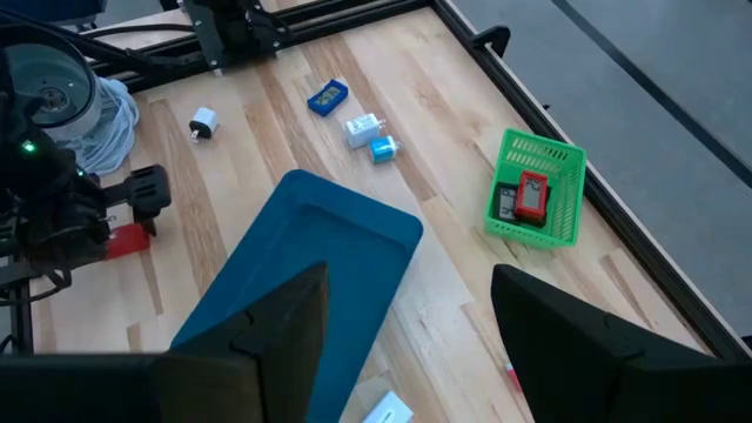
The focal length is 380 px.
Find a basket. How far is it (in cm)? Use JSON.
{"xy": [534, 153], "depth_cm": 54.5}
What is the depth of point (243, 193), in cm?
53.9
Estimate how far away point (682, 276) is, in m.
0.482
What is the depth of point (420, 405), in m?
0.423
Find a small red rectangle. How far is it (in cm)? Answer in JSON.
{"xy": [534, 181], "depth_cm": 52.1}
